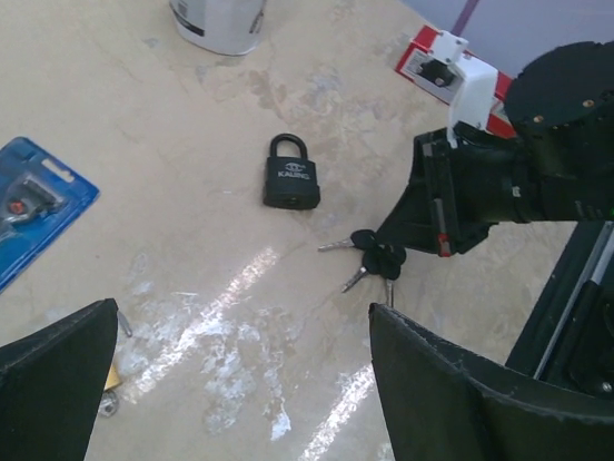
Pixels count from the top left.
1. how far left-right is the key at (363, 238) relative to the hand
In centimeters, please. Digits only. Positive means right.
11.1
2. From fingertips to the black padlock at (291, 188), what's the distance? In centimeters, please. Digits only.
29.3
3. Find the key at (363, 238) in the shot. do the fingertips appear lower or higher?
lower
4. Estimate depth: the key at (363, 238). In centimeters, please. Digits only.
44.9
